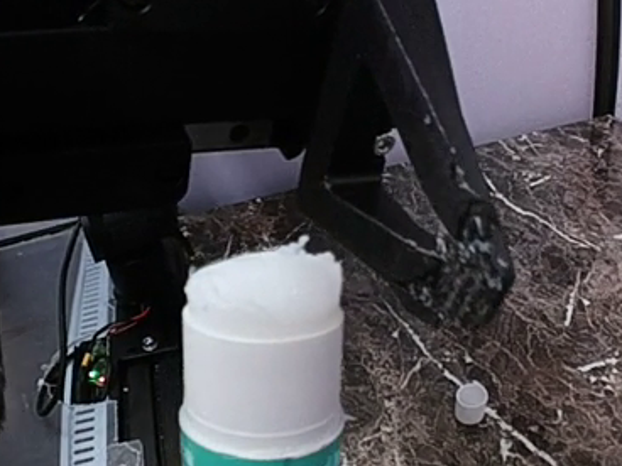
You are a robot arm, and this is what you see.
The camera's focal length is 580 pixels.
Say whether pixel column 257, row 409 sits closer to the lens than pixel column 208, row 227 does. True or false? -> true
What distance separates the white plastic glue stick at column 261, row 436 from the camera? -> 67mm
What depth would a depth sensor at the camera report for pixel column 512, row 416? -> 417mm
